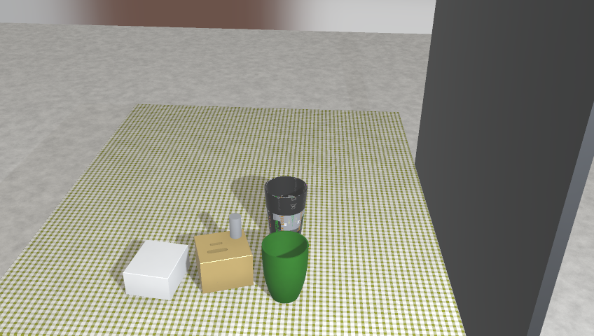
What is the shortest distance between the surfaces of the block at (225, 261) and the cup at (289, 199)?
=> 2.5 inches
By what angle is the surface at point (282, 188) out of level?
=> 86 deg
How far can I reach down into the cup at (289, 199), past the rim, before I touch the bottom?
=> 5.1 inches
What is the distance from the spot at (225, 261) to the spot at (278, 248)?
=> 3.9 inches
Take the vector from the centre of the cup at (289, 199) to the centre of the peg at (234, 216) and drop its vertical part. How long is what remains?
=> 4.9 inches
